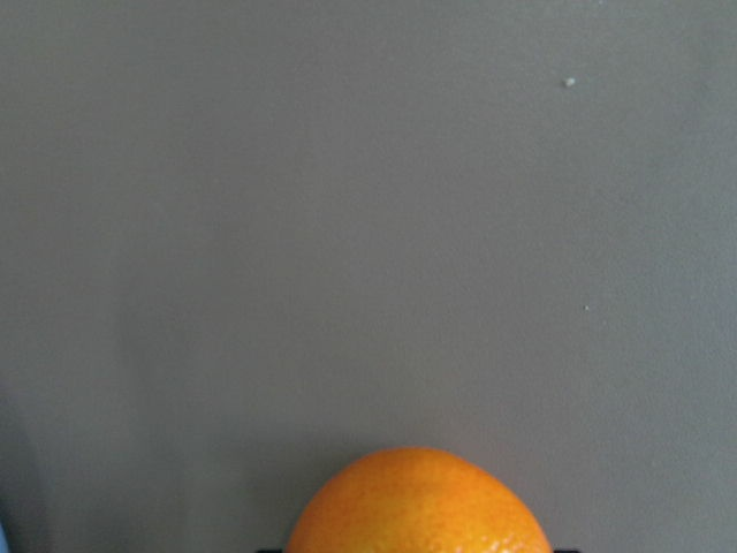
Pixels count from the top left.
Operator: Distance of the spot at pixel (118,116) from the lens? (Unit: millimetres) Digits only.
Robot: 182
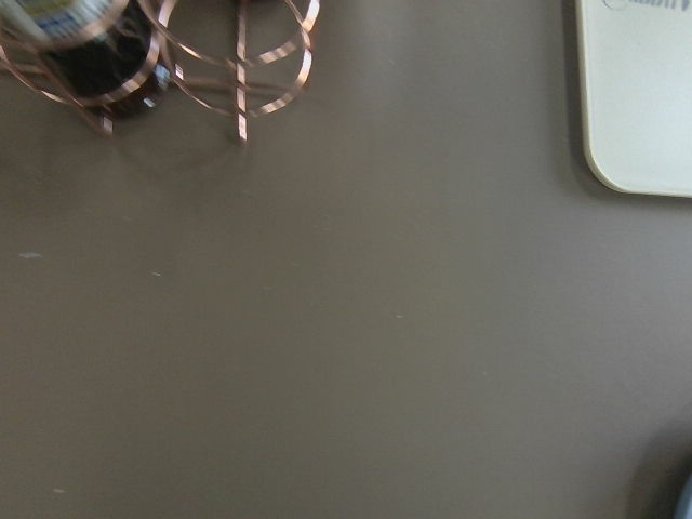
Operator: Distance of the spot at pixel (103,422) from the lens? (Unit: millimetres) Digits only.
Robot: 318
